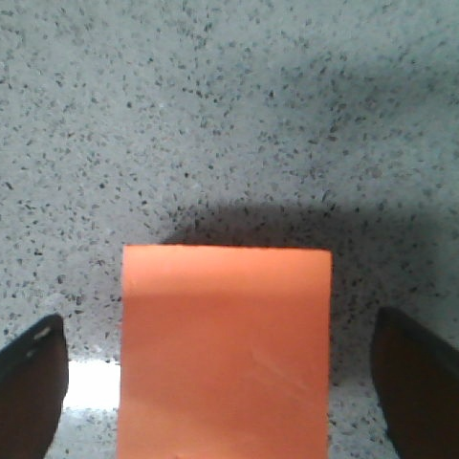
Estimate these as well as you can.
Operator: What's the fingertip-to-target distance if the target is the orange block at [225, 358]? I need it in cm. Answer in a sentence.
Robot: The Euclidean distance from the gripper fingertips to the orange block at [225, 358] is 1.6 centimeters.
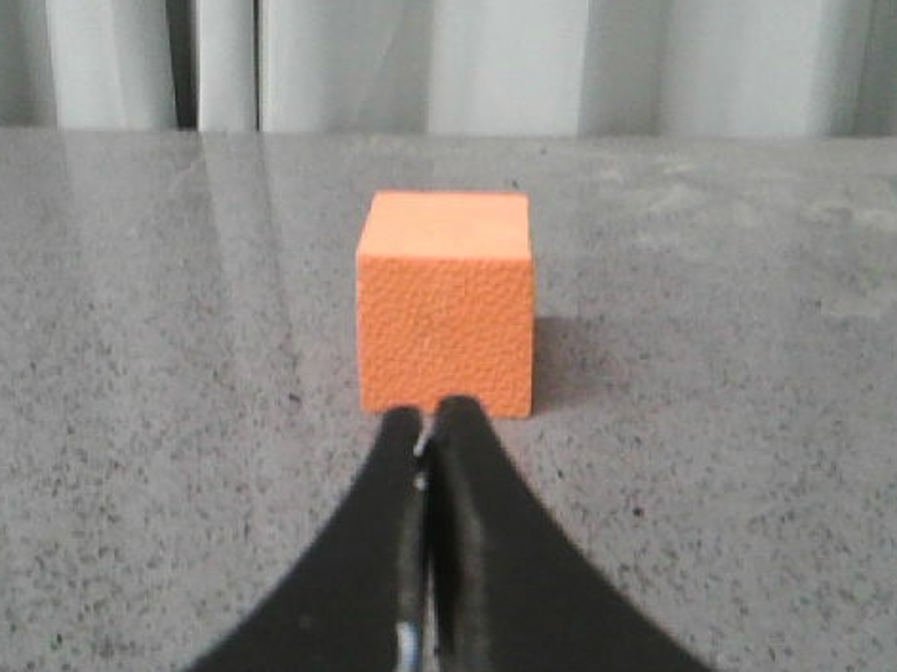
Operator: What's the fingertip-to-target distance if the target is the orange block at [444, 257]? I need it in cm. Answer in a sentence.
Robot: The Euclidean distance from the gripper fingertips to the orange block at [444, 257] is 18.8 centimeters.
